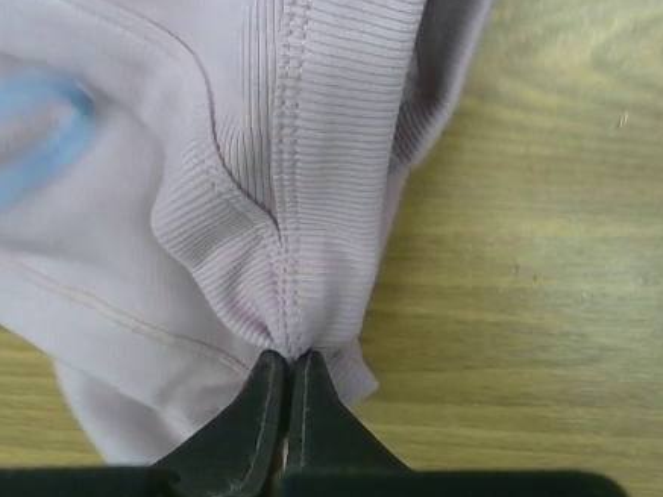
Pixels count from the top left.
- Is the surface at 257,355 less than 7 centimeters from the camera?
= no
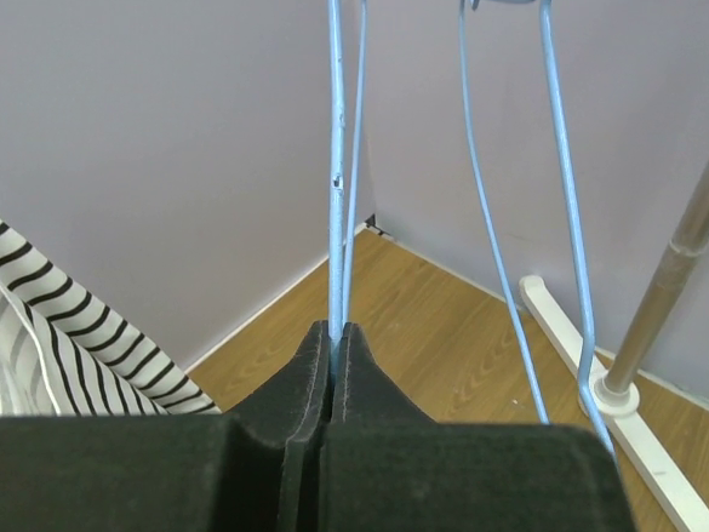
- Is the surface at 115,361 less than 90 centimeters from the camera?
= yes
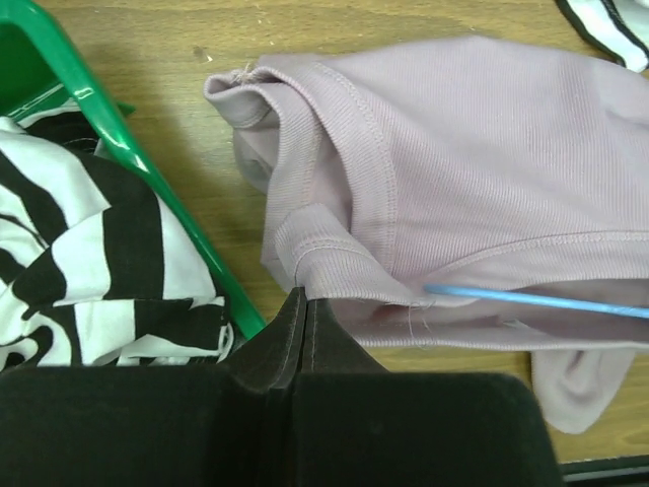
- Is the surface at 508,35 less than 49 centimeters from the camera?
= yes
